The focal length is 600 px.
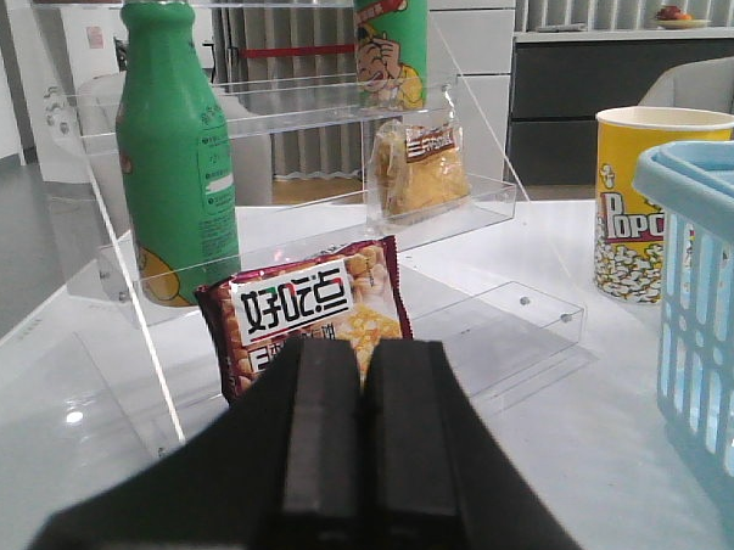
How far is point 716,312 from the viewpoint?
325 millimetres

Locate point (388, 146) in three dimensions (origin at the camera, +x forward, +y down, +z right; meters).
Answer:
(0.483, -0.105, 0.018)

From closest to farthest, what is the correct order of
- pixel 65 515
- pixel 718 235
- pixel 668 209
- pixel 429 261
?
pixel 65 515
pixel 718 235
pixel 668 209
pixel 429 261

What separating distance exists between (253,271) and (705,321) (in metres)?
0.26

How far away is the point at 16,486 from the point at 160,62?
27.7 cm

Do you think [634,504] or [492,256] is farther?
[492,256]

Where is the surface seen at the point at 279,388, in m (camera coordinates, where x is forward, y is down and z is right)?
(0.096, 0.018, -0.014)

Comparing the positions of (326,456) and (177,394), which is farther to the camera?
(177,394)

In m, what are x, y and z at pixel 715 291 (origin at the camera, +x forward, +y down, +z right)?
(0.321, 0.008, 0.185)

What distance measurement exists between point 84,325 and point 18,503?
23.8cm

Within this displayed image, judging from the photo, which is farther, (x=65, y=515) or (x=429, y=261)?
(x=429, y=261)

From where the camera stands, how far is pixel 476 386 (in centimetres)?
47.3

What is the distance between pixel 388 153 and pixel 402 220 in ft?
0.18

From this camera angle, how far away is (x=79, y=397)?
47.1 cm

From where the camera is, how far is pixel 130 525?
0.06 metres

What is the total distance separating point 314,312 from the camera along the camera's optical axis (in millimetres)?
376

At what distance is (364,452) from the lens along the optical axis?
0.278 feet

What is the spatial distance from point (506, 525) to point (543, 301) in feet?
1.84

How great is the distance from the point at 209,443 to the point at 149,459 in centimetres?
36.1

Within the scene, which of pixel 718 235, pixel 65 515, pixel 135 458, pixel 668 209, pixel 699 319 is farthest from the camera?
pixel 135 458

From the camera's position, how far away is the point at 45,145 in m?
0.47

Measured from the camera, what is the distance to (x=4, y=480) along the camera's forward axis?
0.39 metres

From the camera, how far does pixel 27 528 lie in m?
0.35
